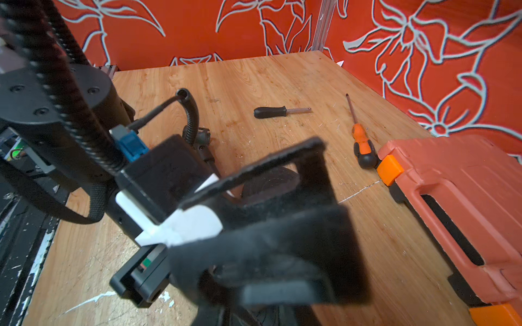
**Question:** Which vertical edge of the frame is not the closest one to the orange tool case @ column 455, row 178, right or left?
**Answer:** left

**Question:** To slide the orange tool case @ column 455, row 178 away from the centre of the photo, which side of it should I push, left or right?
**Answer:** left

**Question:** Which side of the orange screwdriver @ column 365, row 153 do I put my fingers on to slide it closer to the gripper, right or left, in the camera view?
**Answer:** right

